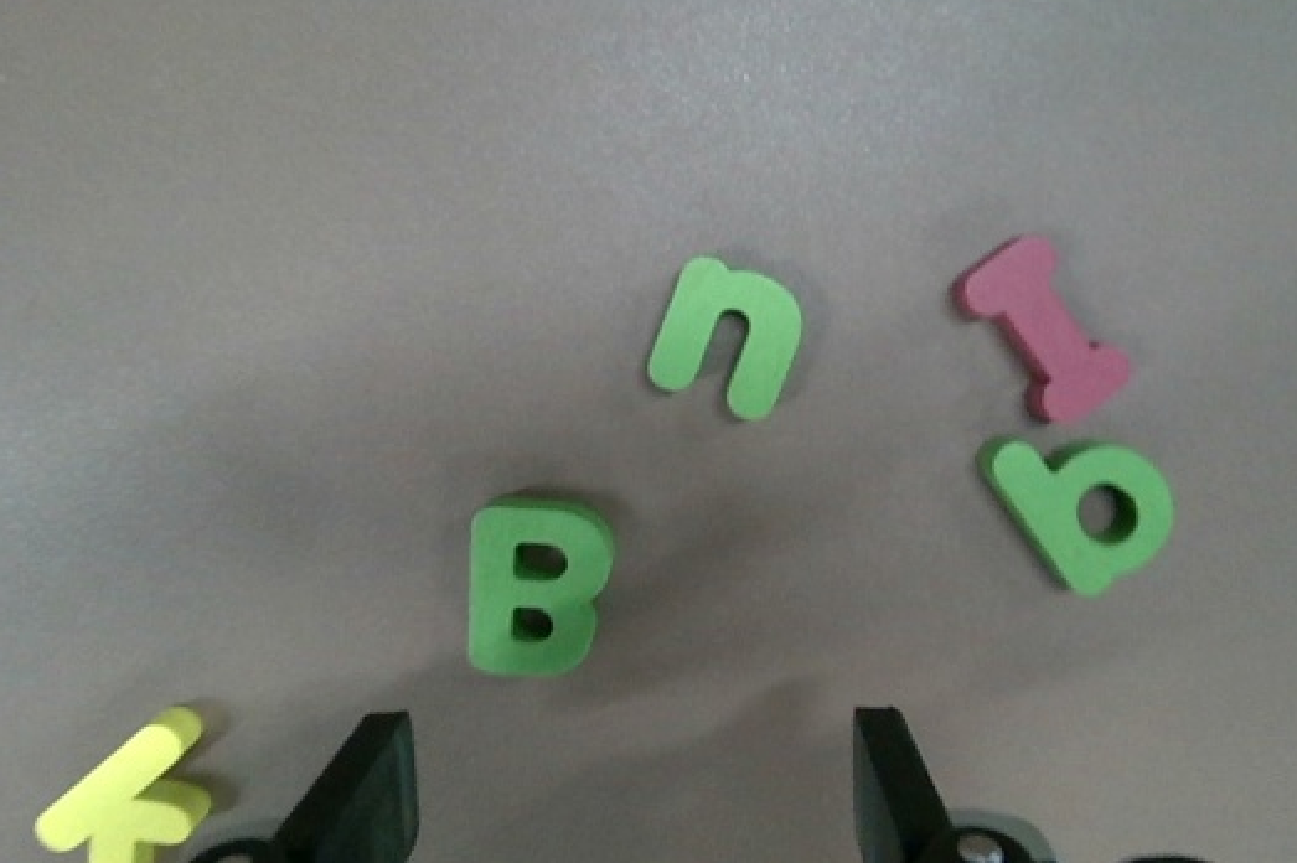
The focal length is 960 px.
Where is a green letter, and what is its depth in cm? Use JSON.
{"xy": [539, 551], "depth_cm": 17.4}
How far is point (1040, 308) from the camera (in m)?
0.163
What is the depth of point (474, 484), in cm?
17.3
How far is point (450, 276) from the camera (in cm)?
16.8
